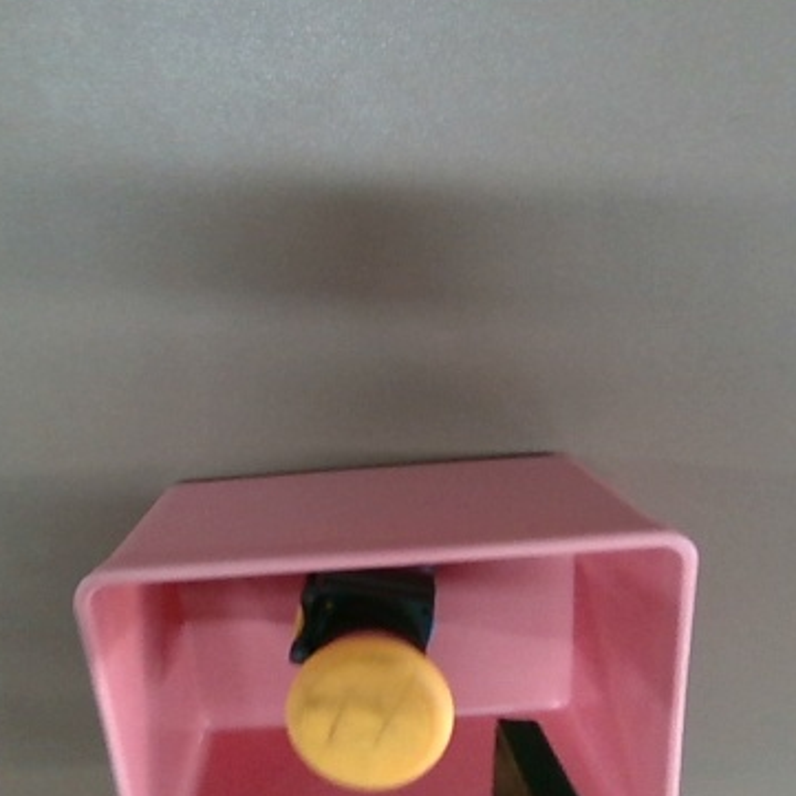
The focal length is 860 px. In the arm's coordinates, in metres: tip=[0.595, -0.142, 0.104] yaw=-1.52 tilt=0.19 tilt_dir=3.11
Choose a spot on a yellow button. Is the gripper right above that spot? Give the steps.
Yellow button: at (367, 711)
Where the gripper would land: (275, 513)
Error right in the picture ≈ 0.024 m
Error up in the picture ≈ -0.014 m
Picture right, in the arm's axes = (cos(yaw), sin(yaw)) = (cos(-1.52), sin(-1.52)) = (0.051, -0.999)
Picture up, in the arm's axes = (-sin(yaw), cos(yaw)) = (0.999, 0.051)
Move = error right * picture right + error up * picture up = 0.024 * (0.051, -0.999) + (-0.014) * (0.999, 0.051) = (-0.013, -0.025) m
Target = tip + move = (0.595, -0.142) + (-0.013, -0.025) = (0.582, -0.167) m
Length of the move = sqrt((-0.013)^2 + (-0.025)^2) = 0.028 m
Lined up (within 0.02 m)? 0.028 >= 0.02, so no
